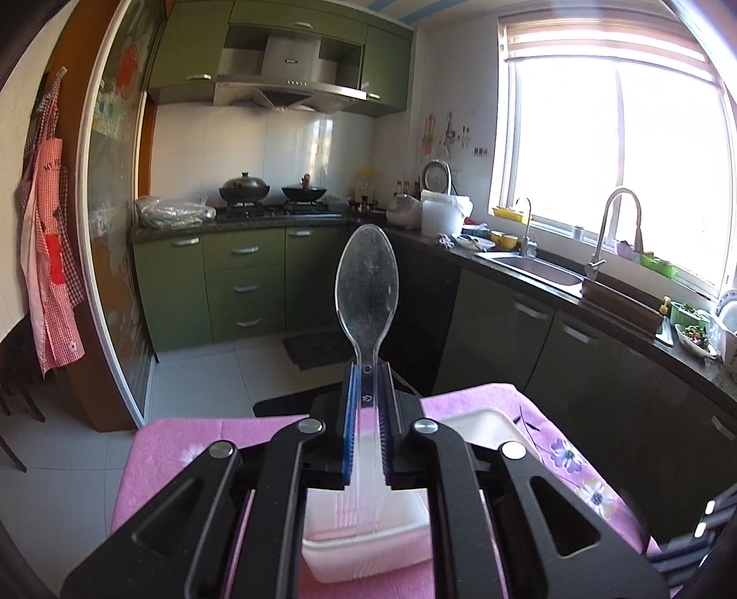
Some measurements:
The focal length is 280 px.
Input: How far back from the lens is point (134, 221)?
A: 0.54 m
B: 1.12 m
C: 0.26 m
Output: B: 1.12 m
Input: How far back from the lens is point (455, 81)?
A: 1.36 m
B: 2.55 m
C: 0.73 m
Output: A: 1.36 m
Input: How far back from the lens is point (134, 378)?
A: 4.09 m
B: 0.94 m
C: 1.54 m
D: 2.51 m
Output: B: 0.94 m
